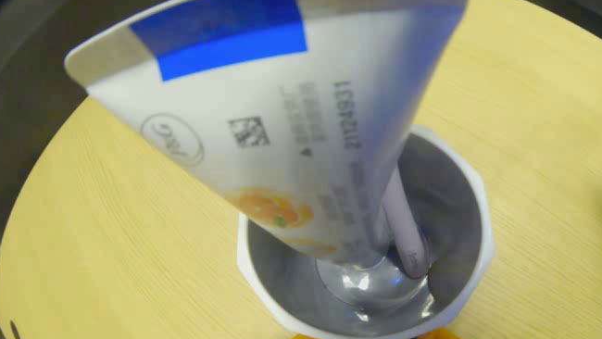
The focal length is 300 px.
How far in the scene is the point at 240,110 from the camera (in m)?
0.04

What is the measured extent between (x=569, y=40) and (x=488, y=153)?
9.95 inches

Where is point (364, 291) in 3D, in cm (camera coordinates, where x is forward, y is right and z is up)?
(14.4, 3.2, -7.4)

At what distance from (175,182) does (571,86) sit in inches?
15.07

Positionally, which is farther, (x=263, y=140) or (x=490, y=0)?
(x=490, y=0)

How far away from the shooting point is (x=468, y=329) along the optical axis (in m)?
0.13

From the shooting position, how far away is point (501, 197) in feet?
0.53

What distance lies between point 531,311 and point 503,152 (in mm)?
130

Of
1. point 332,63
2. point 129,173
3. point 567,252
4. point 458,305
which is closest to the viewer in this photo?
point 332,63

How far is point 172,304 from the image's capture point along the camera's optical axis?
185mm

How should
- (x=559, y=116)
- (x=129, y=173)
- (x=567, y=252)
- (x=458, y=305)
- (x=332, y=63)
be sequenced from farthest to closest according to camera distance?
1. (x=129, y=173)
2. (x=559, y=116)
3. (x=567, y=252)
4. (x=458, y=305)
5. (x=332, y=63)

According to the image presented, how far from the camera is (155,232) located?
21.6 centimetres

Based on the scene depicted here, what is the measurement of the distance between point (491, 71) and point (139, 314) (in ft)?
1.26

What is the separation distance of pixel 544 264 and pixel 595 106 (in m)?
0.20

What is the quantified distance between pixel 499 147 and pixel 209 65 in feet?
0.69

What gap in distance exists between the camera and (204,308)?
179mm

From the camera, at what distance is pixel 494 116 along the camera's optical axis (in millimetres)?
194

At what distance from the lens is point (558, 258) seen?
13.1 centimetres

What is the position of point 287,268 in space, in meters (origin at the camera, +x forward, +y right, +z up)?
(0.116, -0.007, -0.045)

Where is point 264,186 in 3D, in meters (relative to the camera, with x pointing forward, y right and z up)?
(0.051, -0.006, -0.003)

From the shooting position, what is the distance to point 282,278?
10.4 centimetres

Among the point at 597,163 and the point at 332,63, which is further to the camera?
the point at 597,163

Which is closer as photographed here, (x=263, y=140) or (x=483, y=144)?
(x=263, y=140)
